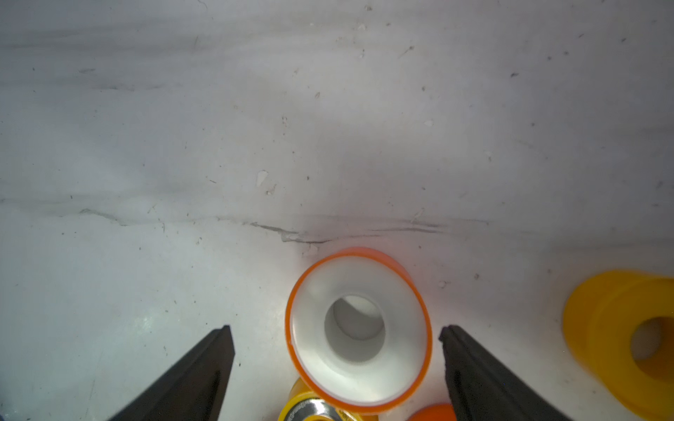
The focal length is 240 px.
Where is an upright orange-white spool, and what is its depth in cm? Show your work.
Pixel: (401, 328)
Edges: (294, 362), (423, 303)
Size in the image = √((423 - 294)² + (362 - 303)²) = 142 px
Physical size ≈ 7.3 cm
Distance from the camera = focal length · physical size / size in the image = 240 · 7.3 / 142 = 12.3 cm
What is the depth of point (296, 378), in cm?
14.7
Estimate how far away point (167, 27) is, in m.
0.18
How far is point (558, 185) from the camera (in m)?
0.12
